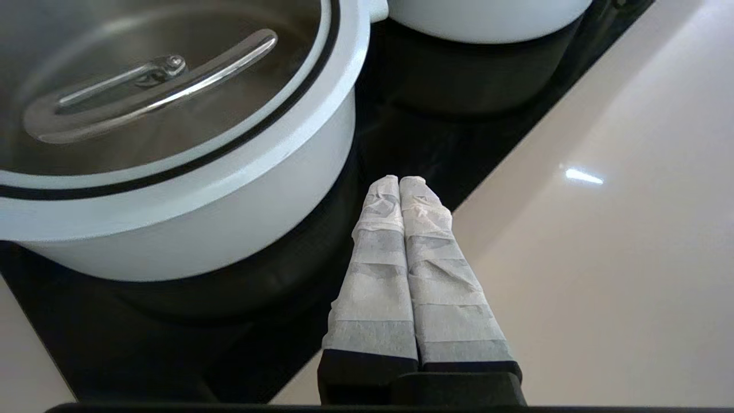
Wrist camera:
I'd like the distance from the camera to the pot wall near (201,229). 23.6 cm
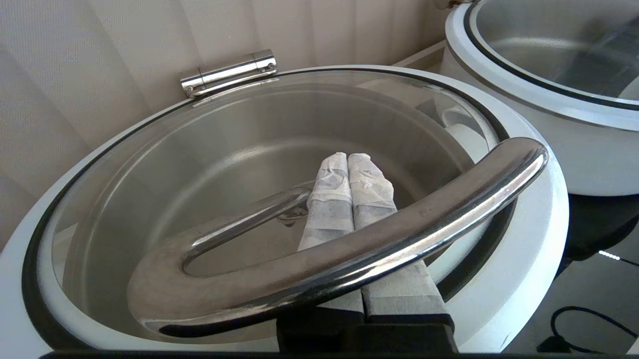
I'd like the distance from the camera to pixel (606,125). 28.6 cm
